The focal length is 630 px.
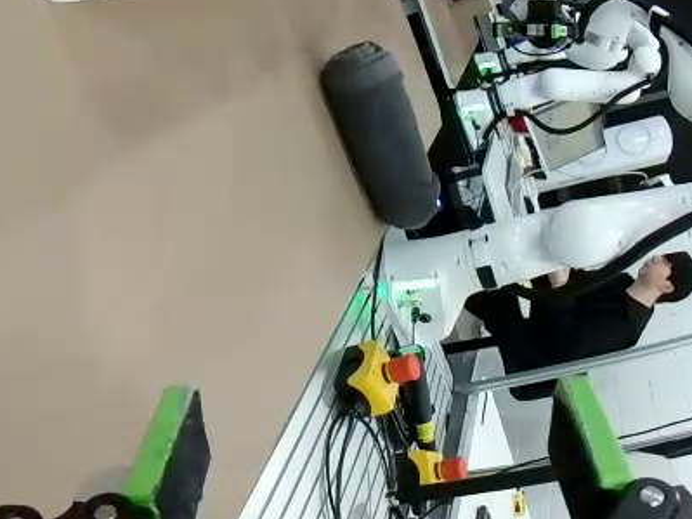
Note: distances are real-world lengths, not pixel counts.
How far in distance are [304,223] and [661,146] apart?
3.855 metres

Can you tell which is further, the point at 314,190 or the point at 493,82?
the point at 493,82

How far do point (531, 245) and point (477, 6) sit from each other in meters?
2.089

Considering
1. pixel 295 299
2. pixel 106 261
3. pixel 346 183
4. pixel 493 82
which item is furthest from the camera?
pixel 493 82

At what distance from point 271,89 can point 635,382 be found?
319.3cm

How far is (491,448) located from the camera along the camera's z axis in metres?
1.370

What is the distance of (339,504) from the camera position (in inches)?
29.02

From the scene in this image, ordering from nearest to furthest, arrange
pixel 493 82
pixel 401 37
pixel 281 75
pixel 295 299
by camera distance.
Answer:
pixel 295 299 → pixel 281 75 → pixel 401 37 → pixel 493 82

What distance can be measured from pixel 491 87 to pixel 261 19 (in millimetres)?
1645

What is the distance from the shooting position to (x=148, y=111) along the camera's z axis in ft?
1.212

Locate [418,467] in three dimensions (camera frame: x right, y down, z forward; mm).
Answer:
(109, 320, 926)

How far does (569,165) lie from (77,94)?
11.990 feet

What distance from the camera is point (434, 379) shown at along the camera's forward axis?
1175 mm

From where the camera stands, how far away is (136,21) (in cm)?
37.3

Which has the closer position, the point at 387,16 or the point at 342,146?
the point at 342,146

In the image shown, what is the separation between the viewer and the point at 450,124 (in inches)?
77.89

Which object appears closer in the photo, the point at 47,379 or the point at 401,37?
the point at 47,379

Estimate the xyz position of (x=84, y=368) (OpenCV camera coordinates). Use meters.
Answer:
(-0.126, 0.054, 0.284)

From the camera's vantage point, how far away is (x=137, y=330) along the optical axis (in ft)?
1.067

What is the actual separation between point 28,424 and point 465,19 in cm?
267.8

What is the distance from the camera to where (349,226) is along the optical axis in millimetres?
626

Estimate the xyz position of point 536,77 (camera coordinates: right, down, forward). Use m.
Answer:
(0.626, -0.595, 1.942)

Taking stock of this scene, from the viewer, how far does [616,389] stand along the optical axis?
3.159 m
